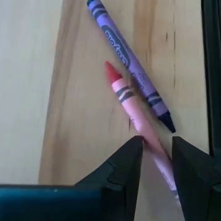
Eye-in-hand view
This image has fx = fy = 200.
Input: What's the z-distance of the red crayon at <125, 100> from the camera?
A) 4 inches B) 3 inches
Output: A) 4 inches
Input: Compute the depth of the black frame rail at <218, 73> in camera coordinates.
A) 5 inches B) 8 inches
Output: A) 5 inches
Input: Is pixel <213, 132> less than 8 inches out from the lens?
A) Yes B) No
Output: A) Yes
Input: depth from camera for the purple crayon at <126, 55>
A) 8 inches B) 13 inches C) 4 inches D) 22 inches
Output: C) 4 inches
